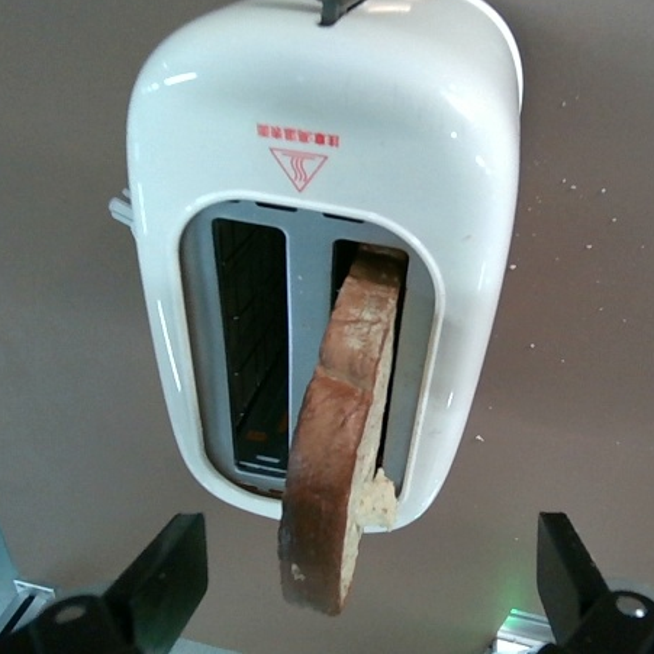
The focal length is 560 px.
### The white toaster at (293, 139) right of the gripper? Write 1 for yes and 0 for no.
0

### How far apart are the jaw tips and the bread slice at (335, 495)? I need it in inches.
0.9 inches

